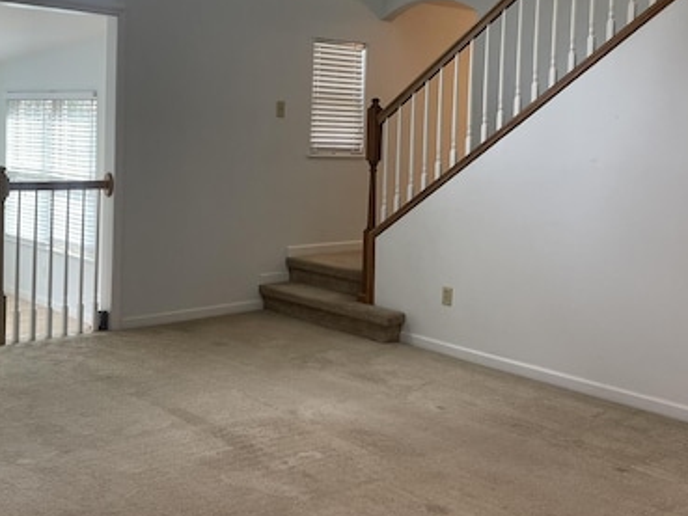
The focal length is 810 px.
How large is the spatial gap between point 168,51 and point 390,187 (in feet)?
6.97

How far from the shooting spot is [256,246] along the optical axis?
601 cm

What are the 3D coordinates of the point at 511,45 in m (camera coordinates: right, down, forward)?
(1.18, -1.51, 5.80)

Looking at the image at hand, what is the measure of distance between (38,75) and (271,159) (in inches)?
140

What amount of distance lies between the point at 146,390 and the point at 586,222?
2456 millimetres

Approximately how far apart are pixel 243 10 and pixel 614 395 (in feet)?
11.3

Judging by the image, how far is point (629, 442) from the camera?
382cm

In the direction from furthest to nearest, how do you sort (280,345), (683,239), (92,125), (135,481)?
(92,125)
(280,345)
(683,239)
(135,481)

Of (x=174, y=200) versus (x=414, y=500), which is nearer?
(x=414, y=500)

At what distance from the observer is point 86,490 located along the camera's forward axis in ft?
9.57

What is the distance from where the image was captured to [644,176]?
420cm

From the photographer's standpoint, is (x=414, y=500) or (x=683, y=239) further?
(x=683, y=239)

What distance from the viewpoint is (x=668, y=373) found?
4.21m

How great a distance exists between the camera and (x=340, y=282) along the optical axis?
5.87 metres

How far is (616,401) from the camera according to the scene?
439 cm

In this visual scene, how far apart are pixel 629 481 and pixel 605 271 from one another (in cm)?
132

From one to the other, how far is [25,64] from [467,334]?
229 inches

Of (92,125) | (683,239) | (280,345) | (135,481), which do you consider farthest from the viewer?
(92,125)

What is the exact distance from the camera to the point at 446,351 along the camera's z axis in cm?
515

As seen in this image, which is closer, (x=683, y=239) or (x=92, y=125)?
(x=683, y=239)

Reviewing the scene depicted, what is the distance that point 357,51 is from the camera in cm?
646

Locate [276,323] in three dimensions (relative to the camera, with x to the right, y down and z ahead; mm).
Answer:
(-475, 451, 5686)

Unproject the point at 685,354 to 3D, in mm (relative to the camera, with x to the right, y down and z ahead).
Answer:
(1609, 449, 4145)
